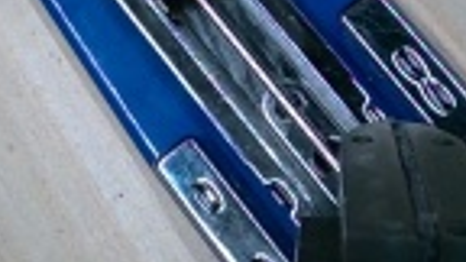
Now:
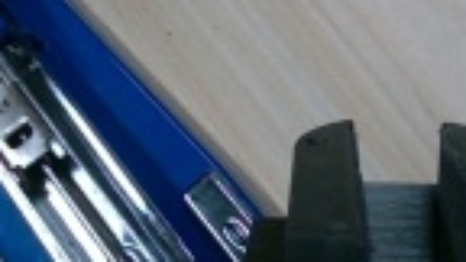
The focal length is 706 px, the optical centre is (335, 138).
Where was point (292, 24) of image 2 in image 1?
out of view
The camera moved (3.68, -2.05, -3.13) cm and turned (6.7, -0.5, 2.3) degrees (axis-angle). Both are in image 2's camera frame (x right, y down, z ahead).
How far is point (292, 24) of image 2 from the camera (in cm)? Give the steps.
In image 1: out of view, so can't triangulate
Depth by eye ≈ 18.8 cm
